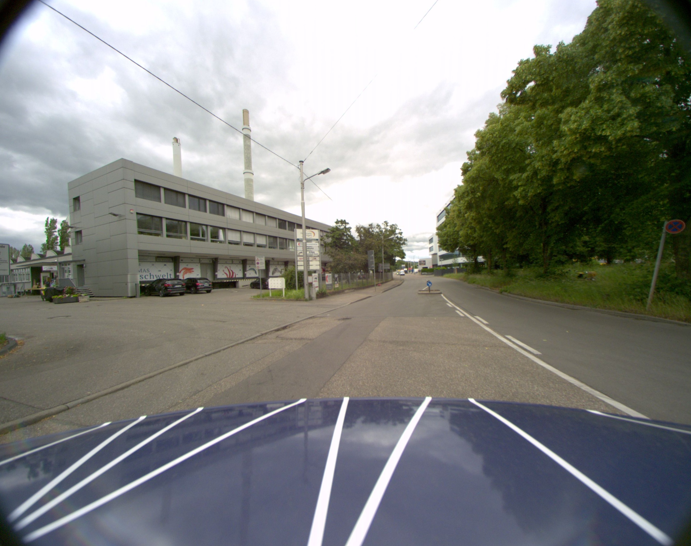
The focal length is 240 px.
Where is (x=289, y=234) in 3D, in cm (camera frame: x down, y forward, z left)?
(-666, 4251, 981)

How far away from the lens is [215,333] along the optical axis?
818 centimetres

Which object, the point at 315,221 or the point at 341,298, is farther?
the point at 315,221

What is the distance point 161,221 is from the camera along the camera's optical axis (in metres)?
25.0

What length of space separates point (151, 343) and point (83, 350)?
1.55 meters

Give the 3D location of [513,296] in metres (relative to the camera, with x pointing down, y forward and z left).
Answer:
(1.60, 16.30, -11.35)

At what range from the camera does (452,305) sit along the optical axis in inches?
545

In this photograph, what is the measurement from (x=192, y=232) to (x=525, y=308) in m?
34.9

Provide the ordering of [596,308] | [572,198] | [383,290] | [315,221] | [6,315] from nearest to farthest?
[596,308]
[572,198]
[6,315]
[383,290]
[315,221]

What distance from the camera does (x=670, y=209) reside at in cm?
829

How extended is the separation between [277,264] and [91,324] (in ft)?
109

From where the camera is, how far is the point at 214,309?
1407 centimetres

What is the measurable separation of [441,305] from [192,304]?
640 inches

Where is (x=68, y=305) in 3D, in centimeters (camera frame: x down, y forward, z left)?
(258, 1922, 2177)

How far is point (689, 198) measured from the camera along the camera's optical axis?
768 centimetres

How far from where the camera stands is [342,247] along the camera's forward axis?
31.1 metres

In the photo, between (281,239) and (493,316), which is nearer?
(493,316)

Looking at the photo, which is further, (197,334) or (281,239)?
(281,239)

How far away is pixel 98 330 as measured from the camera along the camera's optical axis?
9.27 meters

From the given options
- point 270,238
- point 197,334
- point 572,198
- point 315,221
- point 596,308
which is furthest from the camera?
point 315,221

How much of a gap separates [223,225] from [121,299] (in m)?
13.2

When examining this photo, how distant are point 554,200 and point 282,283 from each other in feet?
55.7

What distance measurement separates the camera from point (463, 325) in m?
7.93
